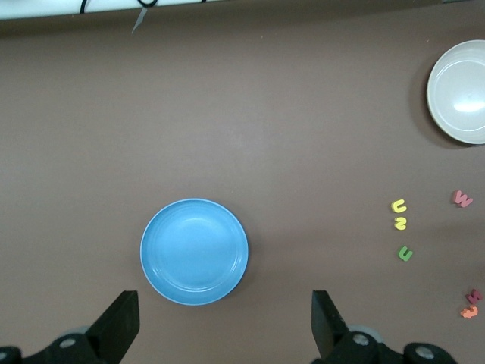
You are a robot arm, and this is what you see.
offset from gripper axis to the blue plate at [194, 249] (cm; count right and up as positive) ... (-9, -9)
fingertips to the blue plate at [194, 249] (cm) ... 41
